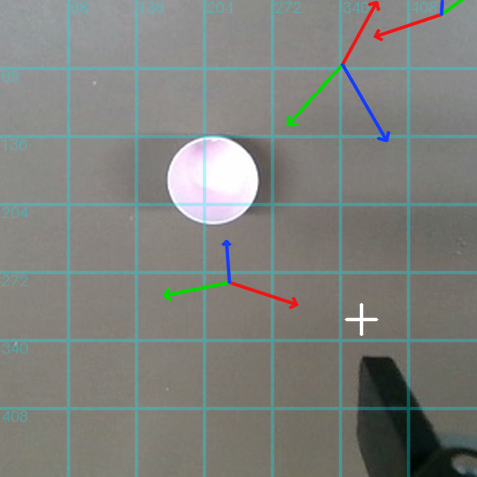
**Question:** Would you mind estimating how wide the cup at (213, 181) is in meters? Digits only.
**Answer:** 0.085

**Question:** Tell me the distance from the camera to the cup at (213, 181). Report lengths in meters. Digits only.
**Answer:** 0.632

